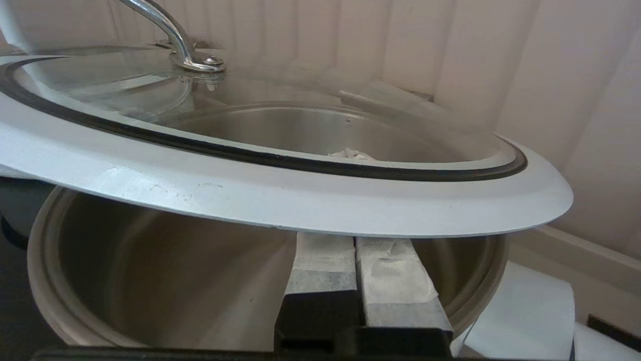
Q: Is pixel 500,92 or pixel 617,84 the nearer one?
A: pixel 617,84
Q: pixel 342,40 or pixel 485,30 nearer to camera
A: pixel 485,30
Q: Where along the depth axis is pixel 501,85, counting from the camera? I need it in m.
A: 0.351
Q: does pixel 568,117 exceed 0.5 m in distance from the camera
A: no
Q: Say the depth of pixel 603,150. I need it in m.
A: 0.312
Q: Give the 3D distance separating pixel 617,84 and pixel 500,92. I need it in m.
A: 0.097
